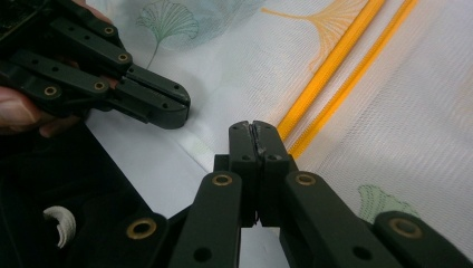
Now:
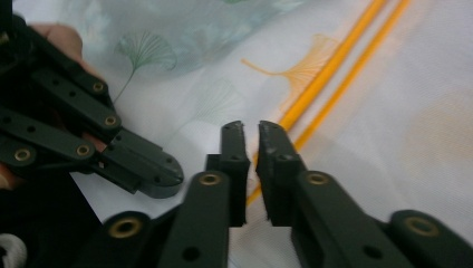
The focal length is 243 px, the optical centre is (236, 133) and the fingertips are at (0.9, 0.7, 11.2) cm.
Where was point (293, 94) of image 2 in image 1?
[323, 50]
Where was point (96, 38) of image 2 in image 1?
[115, 12]
